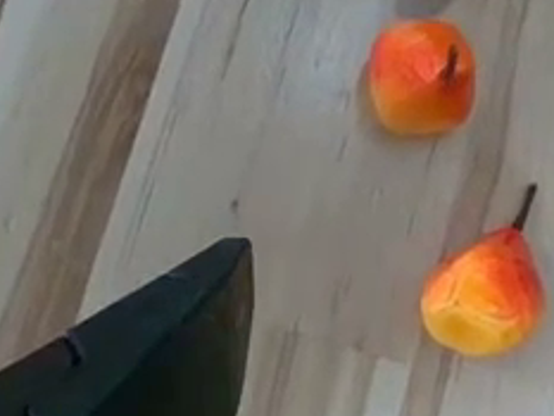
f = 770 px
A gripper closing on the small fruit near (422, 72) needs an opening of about 28 mm.
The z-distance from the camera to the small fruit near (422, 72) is 192 mm.
